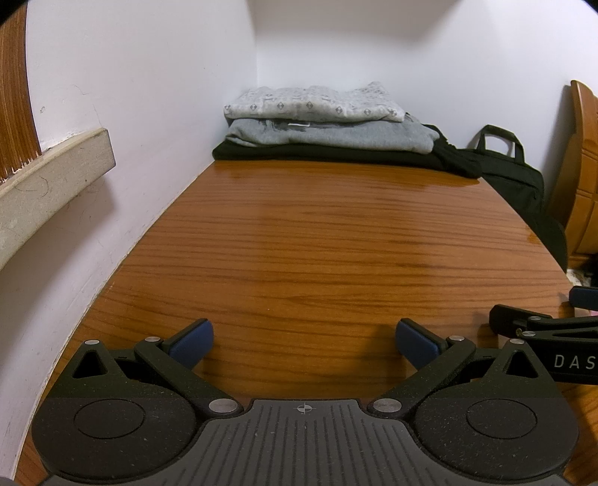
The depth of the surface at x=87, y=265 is 15.5 centimetres.
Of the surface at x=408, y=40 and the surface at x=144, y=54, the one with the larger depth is the surface at x=408, y=40.
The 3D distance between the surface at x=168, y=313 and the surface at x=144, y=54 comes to 22.7 centimetres.
